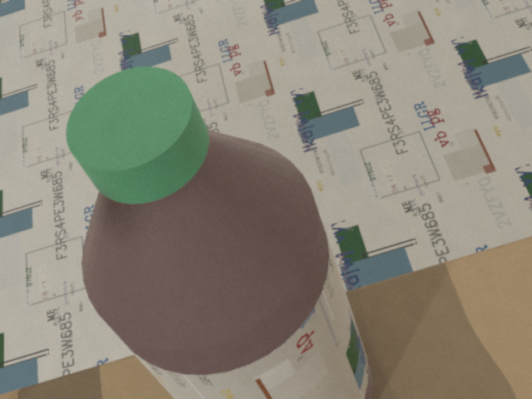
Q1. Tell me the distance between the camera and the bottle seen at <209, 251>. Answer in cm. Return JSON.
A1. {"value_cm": 19.5}

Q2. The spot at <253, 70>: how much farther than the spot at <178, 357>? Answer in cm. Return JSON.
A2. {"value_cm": 132.5}

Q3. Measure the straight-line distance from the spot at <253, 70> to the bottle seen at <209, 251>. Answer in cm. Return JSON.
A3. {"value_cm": 136.5}

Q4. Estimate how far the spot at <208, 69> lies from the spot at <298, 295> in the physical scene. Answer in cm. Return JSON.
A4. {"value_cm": 138.7}

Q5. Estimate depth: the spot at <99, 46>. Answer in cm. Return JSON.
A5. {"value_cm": 167.6}

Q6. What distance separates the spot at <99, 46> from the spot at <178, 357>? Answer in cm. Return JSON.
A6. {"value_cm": 154.3}

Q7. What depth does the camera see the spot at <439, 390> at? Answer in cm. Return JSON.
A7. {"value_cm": 30.5}

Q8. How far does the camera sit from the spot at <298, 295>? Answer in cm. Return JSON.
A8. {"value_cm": 21.0}

